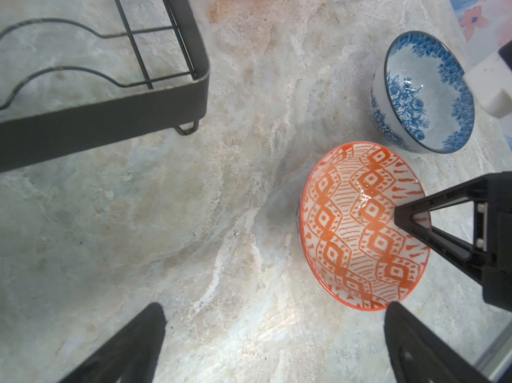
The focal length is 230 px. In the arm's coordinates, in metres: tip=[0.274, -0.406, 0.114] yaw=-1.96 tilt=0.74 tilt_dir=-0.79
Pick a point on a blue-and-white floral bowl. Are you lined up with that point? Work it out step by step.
Blue-and-white floral bowl: pixel (423, 107)
Where the gripper would land if lowered vertically: (230, 276)
Error right in the picture ≈ 0.217 m
Error up in the picture ≈ 0.167 m
Picture right, in the arm's axes = (cos(yaw), sin(yaw)) = (cos(-1.96), sin(-1.96)) = (-0.379, -0.925)
Picture up, in the arm's axes = (-sin(yaw), cos(yaw)) = (0.925, -0.379)
Move = error right × picture right + error up × picture up = 0.217 × (-0.379, -0.925) + 0.167 × (0.925, -0.379) = (0.072, -0.264) m
Goal = tip + move = (0.274, -0.406) + (0.072, -0.264) = (0.346, -0.670) m
Length of the move = √(0.072² + (-0.264)²) = 0.274 m
Lined up (within 0.02 m)? 0.274 ≥ 0.02, so no
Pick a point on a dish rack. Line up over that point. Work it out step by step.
Dish rack: pixel (17, 146)
Where the gripper would land if lowered vertically: (230, 276)
Error right in the picture ≈ -0.119 m
Error up in the picture ≈ 0.073 m
Picture right, in the arm's axes = (cos(yaw), sin(yaw)) = (cos(-1.96), sin(-1.96)) = (-0.379, -0.925)
Picture up, in the arm's axes = (-sin(yaw), cos(yaw)) = (0.925, -0.379)
Move = error right × picture right + error up × picture up = -0.119 × (-0.379, -0.925) + 0.073 × (0.925, -0.379) = (0.113, 0.082) m
Goal = tip + move = (0.274, -0.406) + (0.113, 0.082) = (0.387, -0.324) m
Length of the move = √(0.113² + 0.082²) = 0.140 m
Lined up to begin with (within 0.02 m)? 0.140 ≥ 0.02, so no
